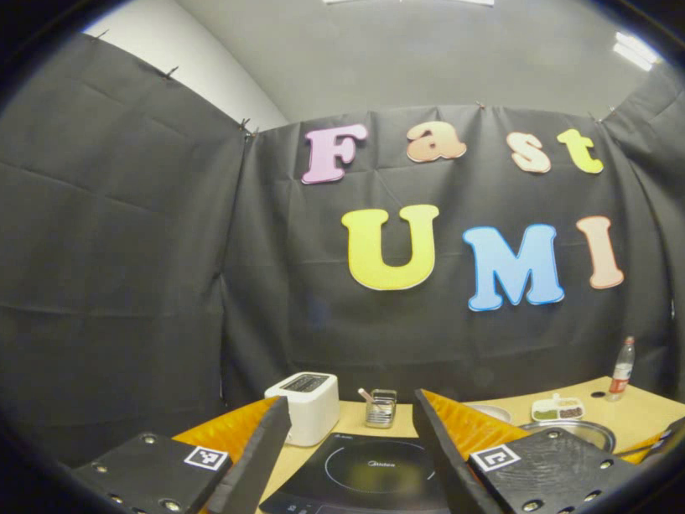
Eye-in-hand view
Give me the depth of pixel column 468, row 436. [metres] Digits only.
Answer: 0.082
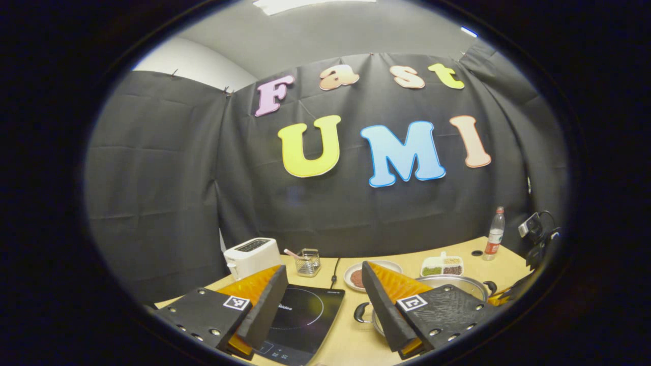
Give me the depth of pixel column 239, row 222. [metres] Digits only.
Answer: 0.895
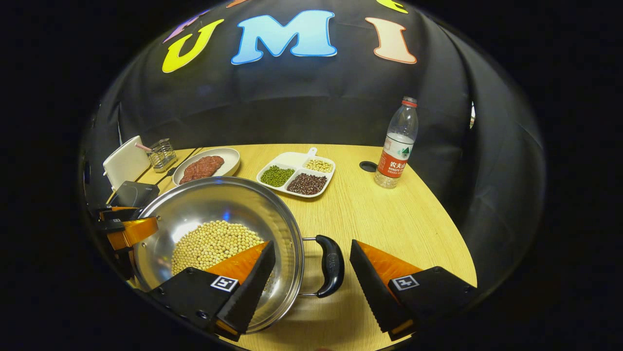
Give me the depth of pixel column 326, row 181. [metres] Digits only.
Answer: 0.338
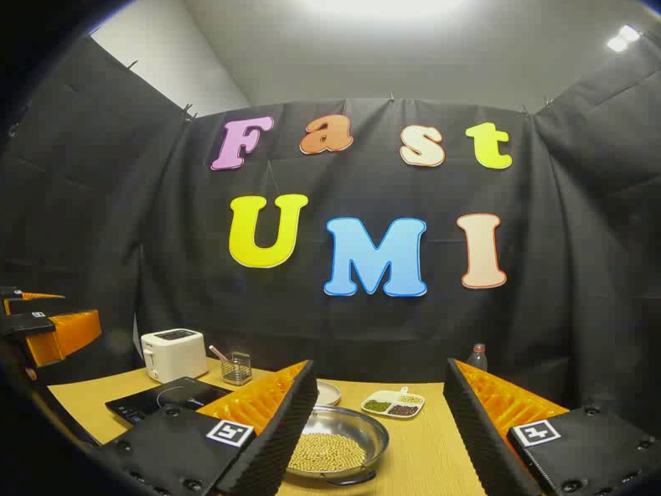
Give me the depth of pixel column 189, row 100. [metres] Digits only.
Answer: 1.634
